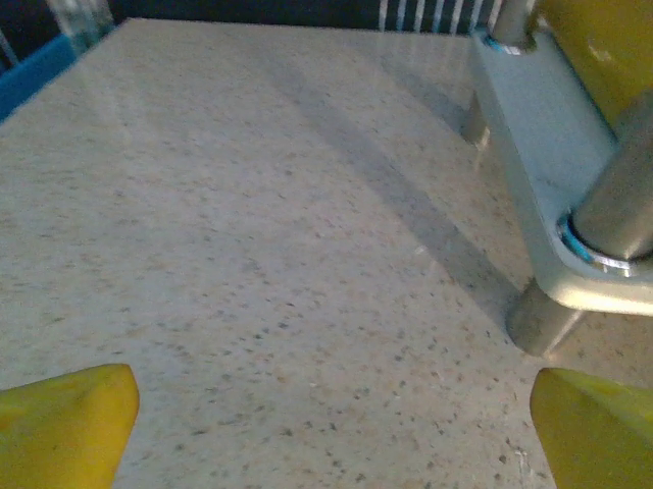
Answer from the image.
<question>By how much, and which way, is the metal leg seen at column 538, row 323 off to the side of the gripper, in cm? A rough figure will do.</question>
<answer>right by 8</answer>
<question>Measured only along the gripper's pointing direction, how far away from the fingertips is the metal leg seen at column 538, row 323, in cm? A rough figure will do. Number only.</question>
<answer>6</answer>
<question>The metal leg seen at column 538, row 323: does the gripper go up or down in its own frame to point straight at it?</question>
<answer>down</answer>
